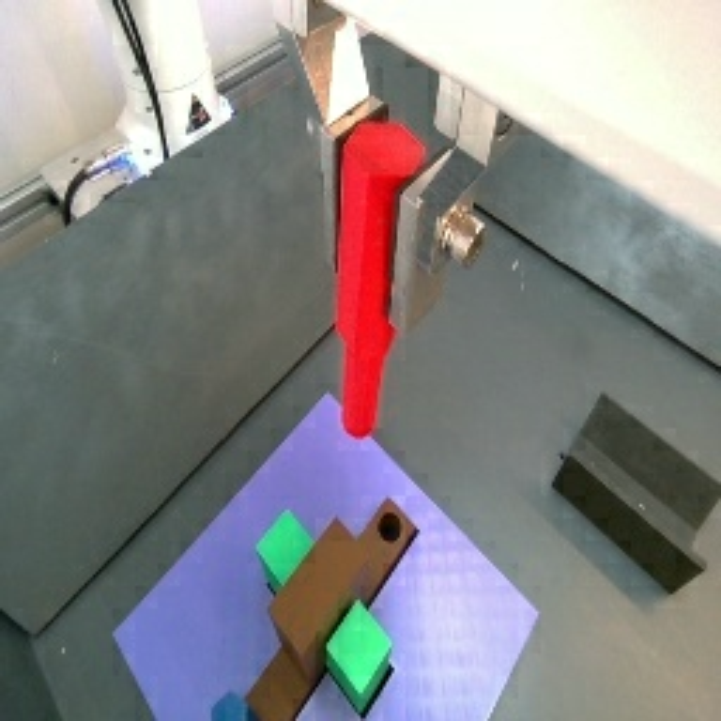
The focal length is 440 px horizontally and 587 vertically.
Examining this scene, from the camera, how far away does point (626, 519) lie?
1.285ft

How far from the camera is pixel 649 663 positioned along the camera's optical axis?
36.7 centimetres

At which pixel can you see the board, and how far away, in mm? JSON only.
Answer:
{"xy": [460, 604], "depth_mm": 340}

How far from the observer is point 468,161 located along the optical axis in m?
0.11

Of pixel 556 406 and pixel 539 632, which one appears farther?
pixel 556 406

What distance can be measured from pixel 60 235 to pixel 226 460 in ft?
0.72

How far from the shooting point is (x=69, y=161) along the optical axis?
2.248 feet

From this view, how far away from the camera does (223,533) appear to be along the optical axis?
367 mm

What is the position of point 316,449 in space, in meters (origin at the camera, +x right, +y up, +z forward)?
(-0.032, -0.059, 0.404)

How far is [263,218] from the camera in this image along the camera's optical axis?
0.49 meters

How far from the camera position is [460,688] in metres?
0.31

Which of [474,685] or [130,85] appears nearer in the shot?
[474,685]

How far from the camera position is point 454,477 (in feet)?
1.48

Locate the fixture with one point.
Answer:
[635,485]

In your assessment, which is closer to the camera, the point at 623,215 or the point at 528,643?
the point at 528,643

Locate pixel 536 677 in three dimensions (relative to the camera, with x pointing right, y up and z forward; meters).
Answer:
(0.153, -0.196, 0.363)

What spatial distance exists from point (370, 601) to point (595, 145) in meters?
0.32

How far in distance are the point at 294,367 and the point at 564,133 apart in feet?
1.52

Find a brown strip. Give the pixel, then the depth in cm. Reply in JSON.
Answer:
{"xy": [319, 615], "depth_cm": 26.0}
